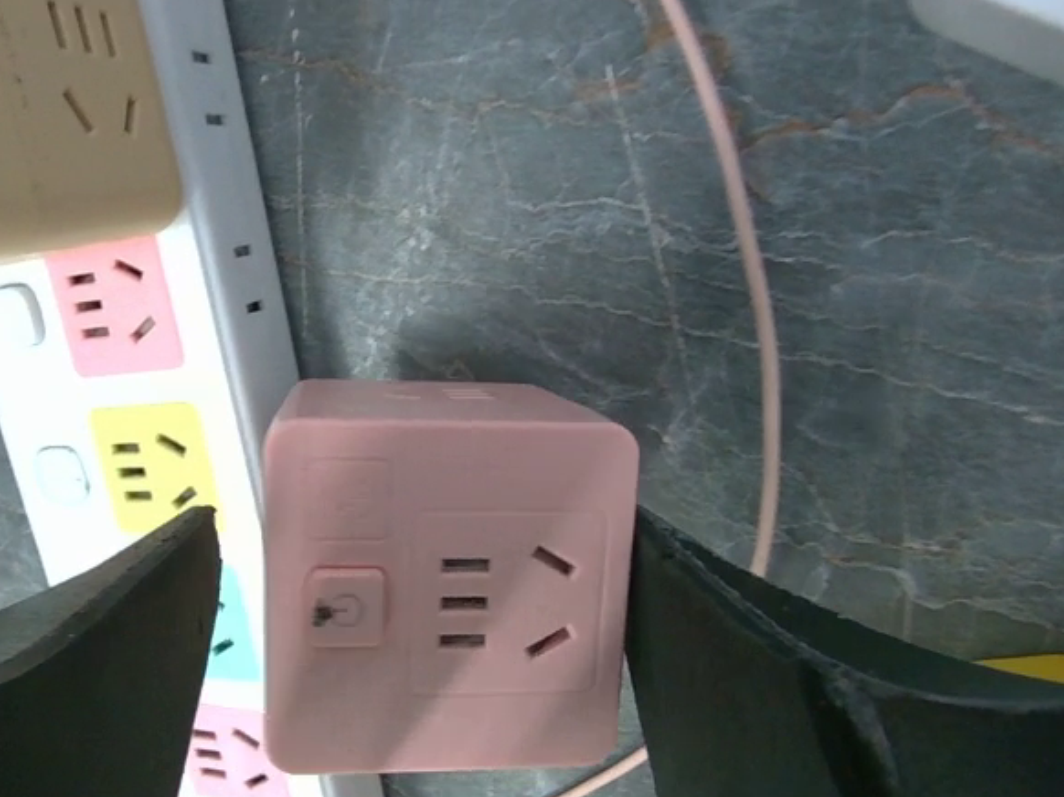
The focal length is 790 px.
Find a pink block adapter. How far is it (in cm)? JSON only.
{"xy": [452, 488], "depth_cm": 12.0}
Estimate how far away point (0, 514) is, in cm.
26.3
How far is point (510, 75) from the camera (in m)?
0.17
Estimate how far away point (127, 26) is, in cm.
14.9
